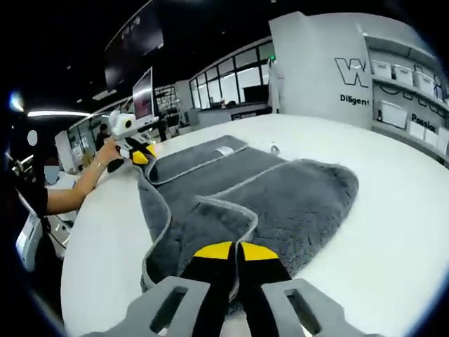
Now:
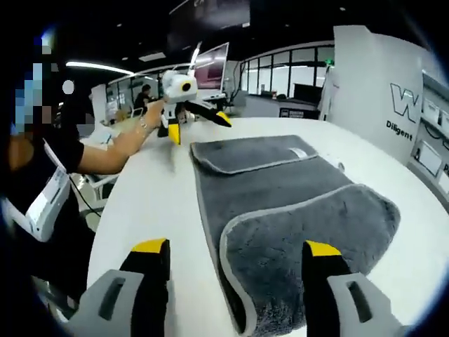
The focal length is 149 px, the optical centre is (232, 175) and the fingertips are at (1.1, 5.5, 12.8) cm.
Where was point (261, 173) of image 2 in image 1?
[181, 179]
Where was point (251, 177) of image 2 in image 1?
[171, 185]
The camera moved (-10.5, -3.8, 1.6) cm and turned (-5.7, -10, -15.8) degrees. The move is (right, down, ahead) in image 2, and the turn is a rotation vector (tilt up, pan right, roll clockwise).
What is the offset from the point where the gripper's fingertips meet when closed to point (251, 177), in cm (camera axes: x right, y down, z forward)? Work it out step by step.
Match in image 1: (171, 185)
Lens distortion: too large to triangulate
Estimated depth: about 27.9 cm
Right of the camera = (x - centre x) * depth / focal length = (251 - 232) * 27.9 / 149 = 3.6 cm
Down from the camera = (y - centre y) * depth / focal length = (177 - 175) * 27.9 / 149 = 0.4 cm
From the fingertips = (right, down, depth) - fingertips = (3.6, 0.4, 27.9) - (1.1, 5.5, 12.8) = (2.5, -5.1, 15.1) cm
Between the fingers? no
